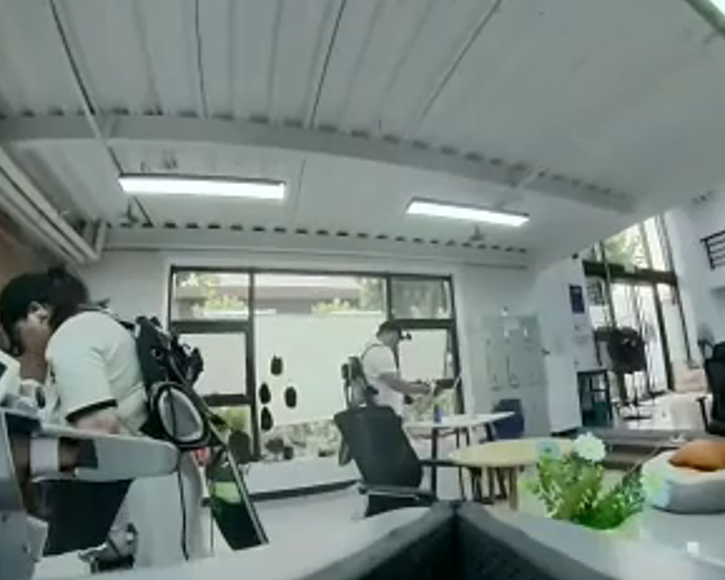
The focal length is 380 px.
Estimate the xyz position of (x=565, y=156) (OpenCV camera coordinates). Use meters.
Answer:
(1.672, -1.172, 2.811)

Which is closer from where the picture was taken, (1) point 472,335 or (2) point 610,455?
(2) point 610,455

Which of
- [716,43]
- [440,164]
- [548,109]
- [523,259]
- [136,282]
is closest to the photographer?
[716,43]

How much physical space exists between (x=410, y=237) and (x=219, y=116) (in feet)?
8.577

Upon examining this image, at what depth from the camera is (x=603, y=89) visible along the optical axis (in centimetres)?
202.1

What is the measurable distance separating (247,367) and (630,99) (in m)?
4.335

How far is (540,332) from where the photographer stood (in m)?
4.370

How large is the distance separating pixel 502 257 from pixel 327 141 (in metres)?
3.139

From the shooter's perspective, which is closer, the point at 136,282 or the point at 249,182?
the point at 249,182

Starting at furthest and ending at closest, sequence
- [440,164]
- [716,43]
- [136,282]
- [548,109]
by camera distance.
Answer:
1. [136,282]
2. [440,164]
3. [548,109]
4. [716,43]

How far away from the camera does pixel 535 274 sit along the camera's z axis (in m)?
4.924

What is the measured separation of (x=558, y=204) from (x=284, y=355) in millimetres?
3413

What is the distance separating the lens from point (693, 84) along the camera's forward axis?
1.761 meters

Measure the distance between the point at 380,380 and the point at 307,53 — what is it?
7.011 feet

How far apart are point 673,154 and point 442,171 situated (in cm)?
212.3

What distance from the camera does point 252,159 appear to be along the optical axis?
2.958 metres

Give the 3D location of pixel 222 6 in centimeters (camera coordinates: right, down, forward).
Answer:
(-75.8, -139.7, 167.7)

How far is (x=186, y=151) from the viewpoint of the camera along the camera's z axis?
111.05 inches

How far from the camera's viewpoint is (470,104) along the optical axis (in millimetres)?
2343

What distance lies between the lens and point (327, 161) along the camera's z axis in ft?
9.239

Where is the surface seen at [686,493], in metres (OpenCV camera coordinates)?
(1.946, 1.276, 1.584)

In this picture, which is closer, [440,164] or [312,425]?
[440,164]

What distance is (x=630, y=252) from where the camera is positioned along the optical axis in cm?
445.8
